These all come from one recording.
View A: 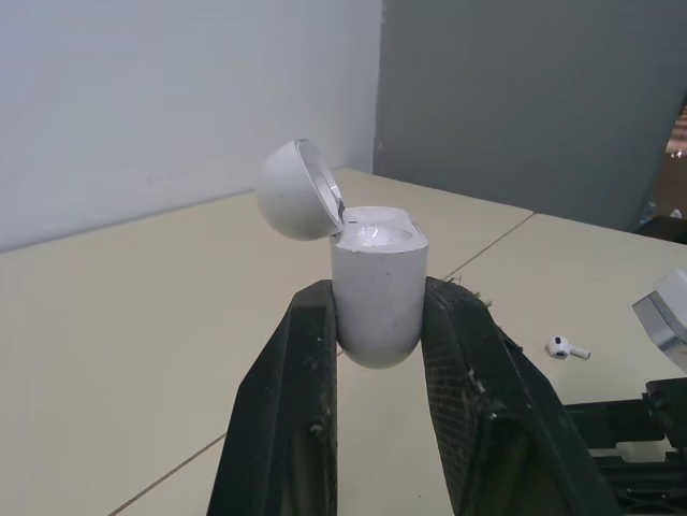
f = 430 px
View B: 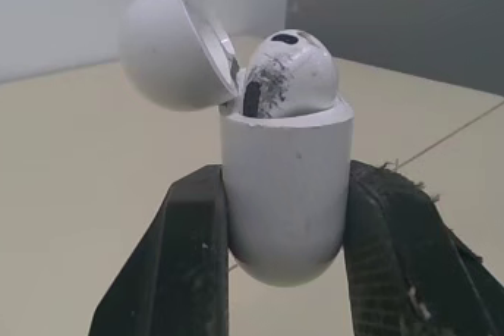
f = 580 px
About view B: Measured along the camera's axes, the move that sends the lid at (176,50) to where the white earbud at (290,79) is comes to 1.6 cm right, 0.4 cm down and 0.1 cm forward.
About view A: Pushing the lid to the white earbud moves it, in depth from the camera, farther
